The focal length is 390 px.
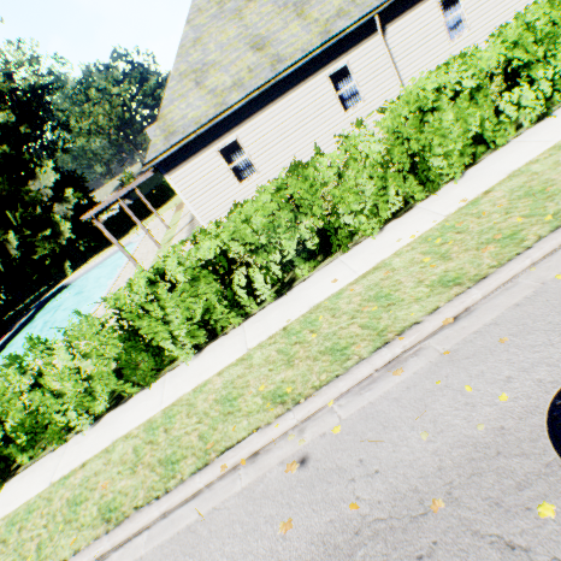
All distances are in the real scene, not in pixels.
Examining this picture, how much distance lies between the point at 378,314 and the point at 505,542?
307 centimetres

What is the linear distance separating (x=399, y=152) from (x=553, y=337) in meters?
4.53

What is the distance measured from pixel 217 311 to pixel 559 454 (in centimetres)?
575

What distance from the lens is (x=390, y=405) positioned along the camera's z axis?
3.91 meters

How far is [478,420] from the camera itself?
318 centimetres

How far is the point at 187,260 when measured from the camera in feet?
23.6

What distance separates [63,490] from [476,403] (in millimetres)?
6351

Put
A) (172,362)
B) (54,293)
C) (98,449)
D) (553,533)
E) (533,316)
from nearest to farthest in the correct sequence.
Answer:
(553,533), (533,316), (98,449), (172,362), (54,293)

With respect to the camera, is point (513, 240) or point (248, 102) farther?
point (248, 102)

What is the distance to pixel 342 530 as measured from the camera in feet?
10.3

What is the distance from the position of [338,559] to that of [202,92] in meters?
15.8

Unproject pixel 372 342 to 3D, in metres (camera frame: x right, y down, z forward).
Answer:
(1.18, 0.79, 4.73)

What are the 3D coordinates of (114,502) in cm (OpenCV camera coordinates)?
(-217, 297, 519)

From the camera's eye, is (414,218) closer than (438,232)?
No

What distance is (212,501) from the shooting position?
4.32 metres

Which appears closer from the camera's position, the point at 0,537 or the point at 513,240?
the point at 513,240

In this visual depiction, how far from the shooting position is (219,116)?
48.3ft

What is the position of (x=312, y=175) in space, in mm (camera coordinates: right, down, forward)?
(593, -1804, 6806)

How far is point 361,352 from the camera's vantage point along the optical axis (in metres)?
4.71

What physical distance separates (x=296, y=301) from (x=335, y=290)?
83 centimetres

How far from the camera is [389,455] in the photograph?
343 centimetres

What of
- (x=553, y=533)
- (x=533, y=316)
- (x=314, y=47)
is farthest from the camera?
(x=314, y=47)

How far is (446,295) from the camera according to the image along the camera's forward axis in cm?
463
